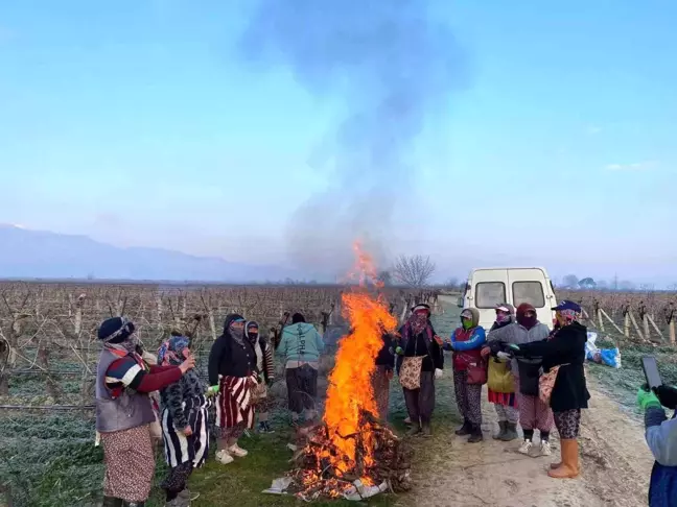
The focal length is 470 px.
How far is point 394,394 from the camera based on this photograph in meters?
10.2

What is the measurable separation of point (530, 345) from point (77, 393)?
9364mm

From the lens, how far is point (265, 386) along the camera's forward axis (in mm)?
7461

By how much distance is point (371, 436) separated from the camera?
18.8 ft

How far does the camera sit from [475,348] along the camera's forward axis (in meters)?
6.79

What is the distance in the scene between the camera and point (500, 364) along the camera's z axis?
6.57 m

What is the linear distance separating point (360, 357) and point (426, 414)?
5.04 feet

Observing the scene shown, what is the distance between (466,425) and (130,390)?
5.06 metres

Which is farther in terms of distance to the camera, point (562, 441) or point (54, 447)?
point (54, 447)

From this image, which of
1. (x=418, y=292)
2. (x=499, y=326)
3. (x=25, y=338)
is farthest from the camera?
(x=418, y=292)

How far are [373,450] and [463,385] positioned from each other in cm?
200

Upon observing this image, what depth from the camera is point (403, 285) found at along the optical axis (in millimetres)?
11461

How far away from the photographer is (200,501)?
5047 mm

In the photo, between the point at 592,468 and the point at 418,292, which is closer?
the point at 592,468

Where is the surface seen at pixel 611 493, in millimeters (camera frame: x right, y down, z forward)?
(3022, 2664, 5188)

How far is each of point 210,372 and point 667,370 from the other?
40.1ft

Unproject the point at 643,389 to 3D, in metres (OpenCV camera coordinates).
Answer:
(2.13, 0.96, 3.29)

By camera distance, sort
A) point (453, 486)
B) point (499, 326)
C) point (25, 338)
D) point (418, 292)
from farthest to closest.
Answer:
point (418, 292) > point (25, 338) > point (499, 326) > point (453, 486)

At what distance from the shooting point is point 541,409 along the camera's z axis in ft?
19.9

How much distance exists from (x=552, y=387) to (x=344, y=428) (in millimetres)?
2478

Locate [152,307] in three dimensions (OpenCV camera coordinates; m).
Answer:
(-10.57, 3.05, 26.58)

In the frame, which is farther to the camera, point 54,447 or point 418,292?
point 418,292

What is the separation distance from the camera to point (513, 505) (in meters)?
4.92
